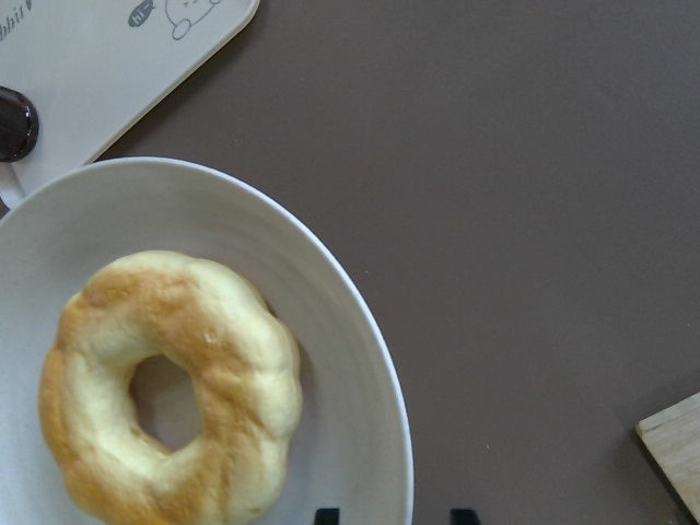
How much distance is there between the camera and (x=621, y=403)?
300mm

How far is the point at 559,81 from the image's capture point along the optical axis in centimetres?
31.0

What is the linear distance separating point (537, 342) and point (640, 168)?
0.12m

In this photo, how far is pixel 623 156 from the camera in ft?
0.98

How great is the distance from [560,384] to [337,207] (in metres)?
0.18

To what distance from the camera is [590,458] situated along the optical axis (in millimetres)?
306

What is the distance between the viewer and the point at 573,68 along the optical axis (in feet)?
1.01

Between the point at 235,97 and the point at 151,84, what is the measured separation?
3.12 inches

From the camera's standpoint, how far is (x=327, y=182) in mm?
360

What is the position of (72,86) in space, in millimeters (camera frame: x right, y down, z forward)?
(-241, -151, 437)

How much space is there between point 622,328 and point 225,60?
333 millimetres

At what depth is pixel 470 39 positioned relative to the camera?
32.7cm

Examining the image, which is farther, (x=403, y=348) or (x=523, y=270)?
(x=403, y=348)

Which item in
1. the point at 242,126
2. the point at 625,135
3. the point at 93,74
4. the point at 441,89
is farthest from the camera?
the point at 93,74

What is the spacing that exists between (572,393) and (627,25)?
22.2cm

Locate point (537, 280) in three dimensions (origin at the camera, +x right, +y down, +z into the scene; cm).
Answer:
(11.6, 1.2, 31.5)

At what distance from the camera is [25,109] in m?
0.44

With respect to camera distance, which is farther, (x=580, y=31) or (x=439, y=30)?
(x=439, y=30)

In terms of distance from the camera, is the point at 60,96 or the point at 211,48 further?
the point at 60,96

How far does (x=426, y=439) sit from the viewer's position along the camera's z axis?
338 millimetres

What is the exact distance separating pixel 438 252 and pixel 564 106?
0.386ft

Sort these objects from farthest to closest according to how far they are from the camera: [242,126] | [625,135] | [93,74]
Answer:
[93,74] → [242,126] → [625,135]

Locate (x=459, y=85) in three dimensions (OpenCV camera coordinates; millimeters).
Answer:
(71, -114, 330)
